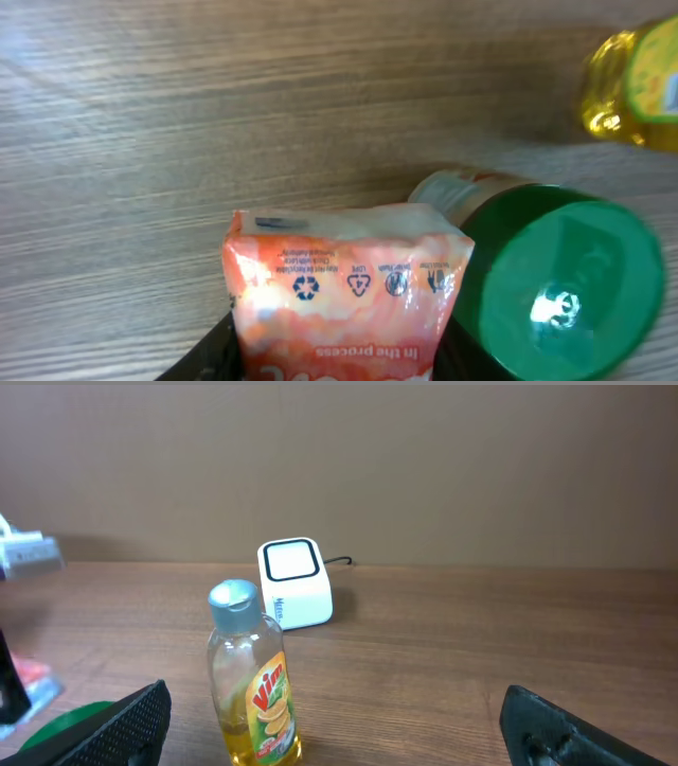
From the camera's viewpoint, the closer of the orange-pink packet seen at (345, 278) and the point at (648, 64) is the orange-pink packet seen at (345, 278).
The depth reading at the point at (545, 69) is 179mm.
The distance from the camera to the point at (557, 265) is 107mm.
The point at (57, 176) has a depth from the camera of 161mm.
